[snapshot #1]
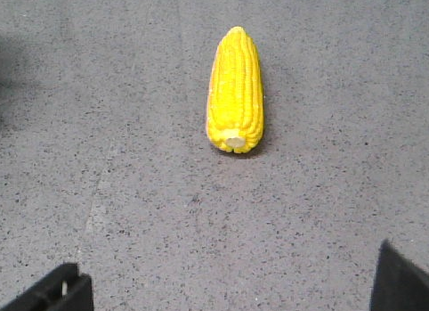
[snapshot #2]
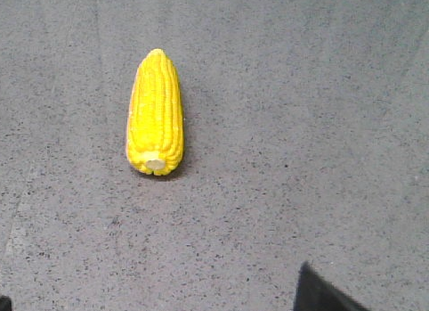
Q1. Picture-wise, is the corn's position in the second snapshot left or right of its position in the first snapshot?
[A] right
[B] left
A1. [B]

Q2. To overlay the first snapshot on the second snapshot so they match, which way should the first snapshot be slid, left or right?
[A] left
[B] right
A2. [A]

